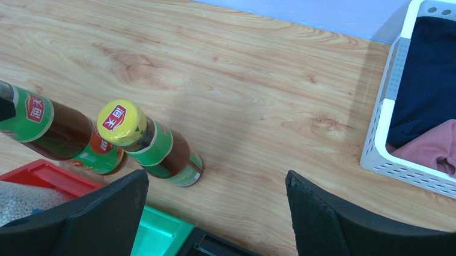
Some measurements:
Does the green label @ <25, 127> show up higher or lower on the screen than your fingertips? The green label @ <25, 127> is higher in the image.
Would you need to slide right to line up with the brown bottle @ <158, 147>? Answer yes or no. No
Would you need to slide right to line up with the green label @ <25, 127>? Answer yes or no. No
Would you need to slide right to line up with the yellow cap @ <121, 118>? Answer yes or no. No
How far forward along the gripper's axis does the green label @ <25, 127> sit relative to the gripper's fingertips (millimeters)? I'd say 52 mm.
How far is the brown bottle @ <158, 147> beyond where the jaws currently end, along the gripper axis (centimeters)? Approximately 5.5 cm.
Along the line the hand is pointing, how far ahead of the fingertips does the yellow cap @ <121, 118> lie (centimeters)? Around 4.7 cm forward.
